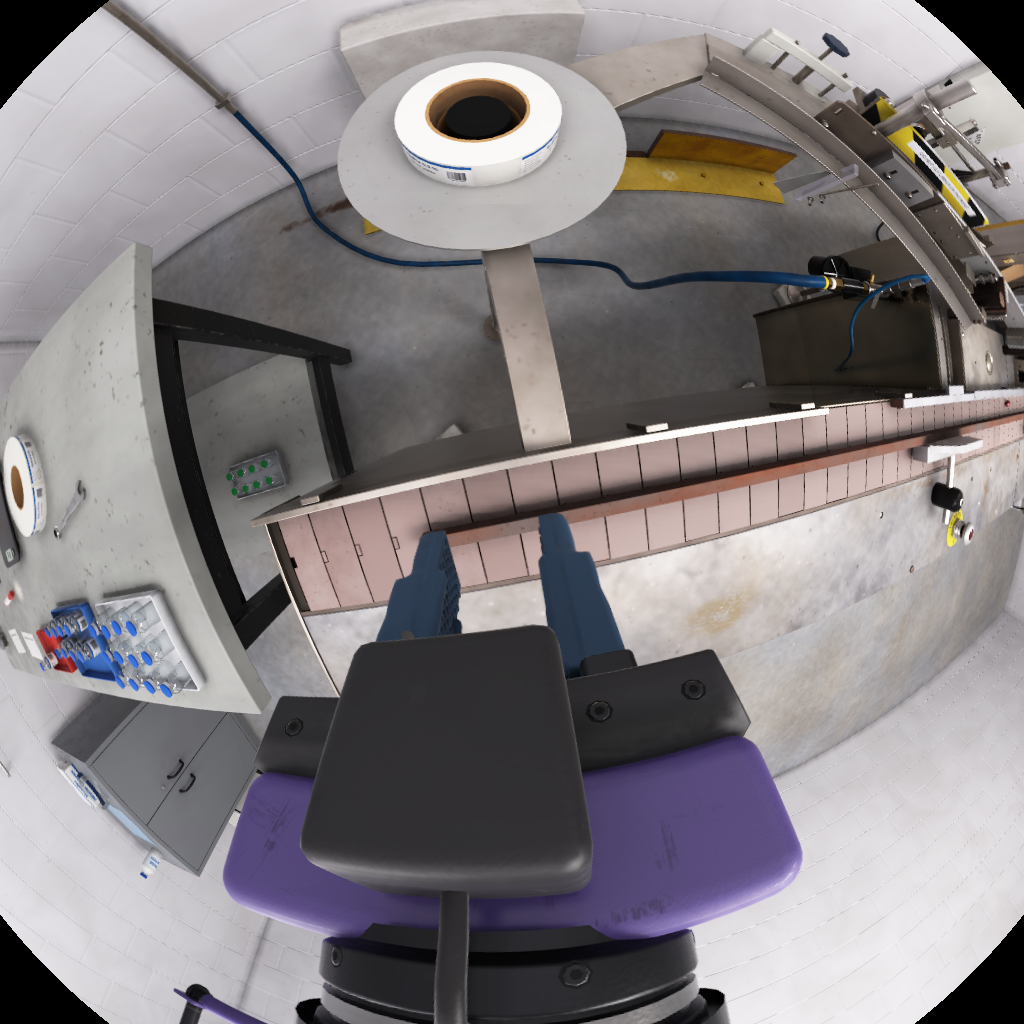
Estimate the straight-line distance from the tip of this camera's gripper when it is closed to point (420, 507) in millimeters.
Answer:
193

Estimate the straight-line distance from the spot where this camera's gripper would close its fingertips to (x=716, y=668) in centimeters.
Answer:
10.5

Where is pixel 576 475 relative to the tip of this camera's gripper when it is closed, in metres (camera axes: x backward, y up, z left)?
(-0.172, 0.047, -0.061)

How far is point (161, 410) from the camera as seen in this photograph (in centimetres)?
32.8

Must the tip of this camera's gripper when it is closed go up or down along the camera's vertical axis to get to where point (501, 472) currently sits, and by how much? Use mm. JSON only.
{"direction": "up", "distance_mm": 49}

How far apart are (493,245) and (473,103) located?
14.0cm

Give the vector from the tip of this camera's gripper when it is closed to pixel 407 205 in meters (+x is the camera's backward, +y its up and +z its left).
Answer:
(-0.080, 0.259, 0.077)

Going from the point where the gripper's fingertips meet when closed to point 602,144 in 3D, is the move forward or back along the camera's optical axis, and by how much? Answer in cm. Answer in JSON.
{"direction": "forward", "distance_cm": 6.4}

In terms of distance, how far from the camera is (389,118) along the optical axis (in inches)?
8.19

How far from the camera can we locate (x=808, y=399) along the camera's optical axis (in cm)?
39.5

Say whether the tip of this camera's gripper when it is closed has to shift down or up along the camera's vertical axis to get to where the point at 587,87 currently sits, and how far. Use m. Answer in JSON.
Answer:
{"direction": "up", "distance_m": 0.401}

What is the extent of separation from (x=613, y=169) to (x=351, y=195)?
0.712 feet

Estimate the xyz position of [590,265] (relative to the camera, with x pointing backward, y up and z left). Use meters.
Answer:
(-0.981, 0.723, -0.230)

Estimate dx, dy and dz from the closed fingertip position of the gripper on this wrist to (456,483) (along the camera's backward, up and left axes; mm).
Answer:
(-172, 40, 41)

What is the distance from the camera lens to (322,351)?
913 millimetres

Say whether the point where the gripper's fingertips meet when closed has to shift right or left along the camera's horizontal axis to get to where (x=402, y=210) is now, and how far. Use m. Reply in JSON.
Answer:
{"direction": "left", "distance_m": 0.081}

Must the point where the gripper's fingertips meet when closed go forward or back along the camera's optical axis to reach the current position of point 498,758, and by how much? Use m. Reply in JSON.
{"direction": "back", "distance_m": 0.121}

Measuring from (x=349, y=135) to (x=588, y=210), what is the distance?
0.227 m

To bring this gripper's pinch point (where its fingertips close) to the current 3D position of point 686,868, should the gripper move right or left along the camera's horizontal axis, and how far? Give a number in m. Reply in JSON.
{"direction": "right", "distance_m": 0.029}

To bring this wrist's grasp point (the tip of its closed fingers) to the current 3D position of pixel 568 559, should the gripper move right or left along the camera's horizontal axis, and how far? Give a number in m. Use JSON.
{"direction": "right", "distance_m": 0.023}
